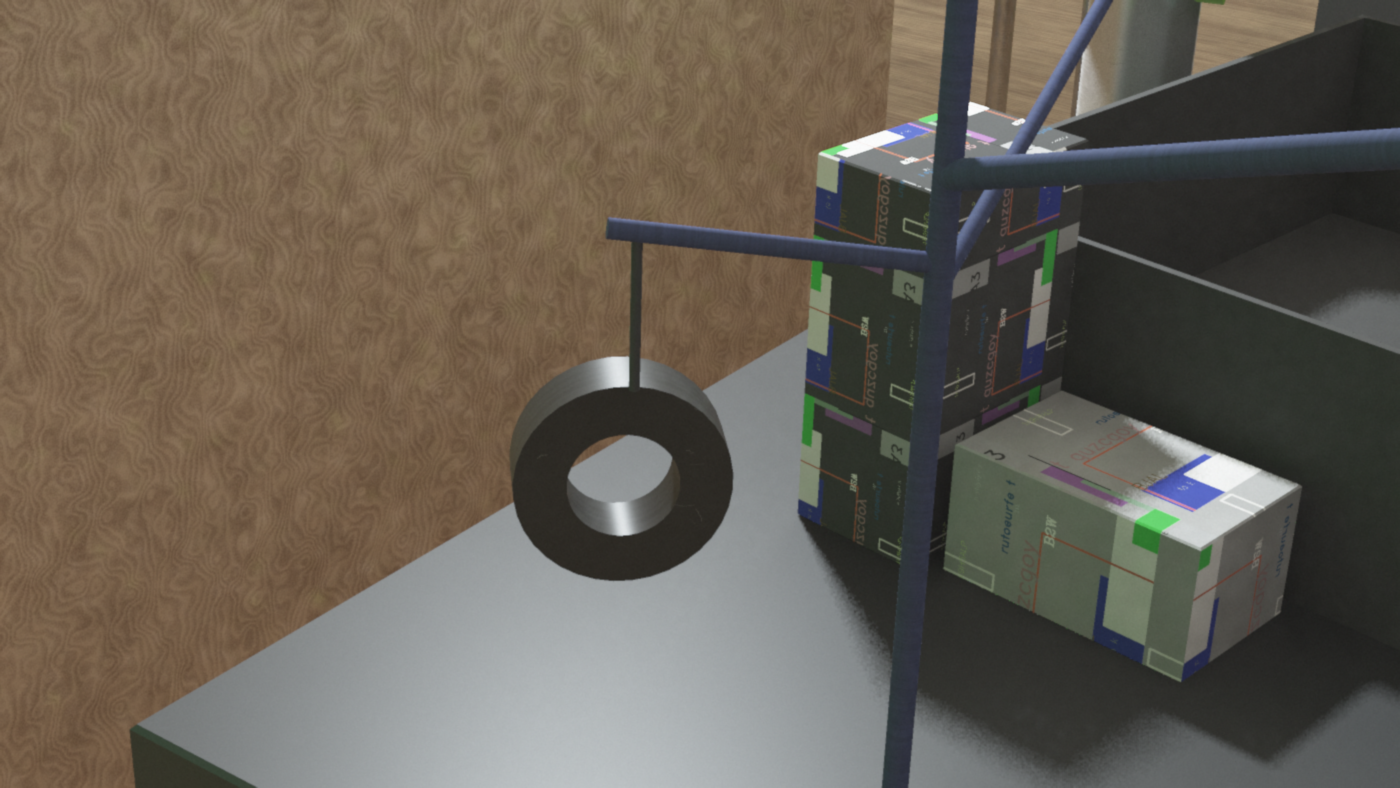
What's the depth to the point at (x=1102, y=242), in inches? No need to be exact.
43
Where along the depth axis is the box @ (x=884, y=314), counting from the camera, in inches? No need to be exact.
34
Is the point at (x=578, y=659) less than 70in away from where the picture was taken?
Yep.
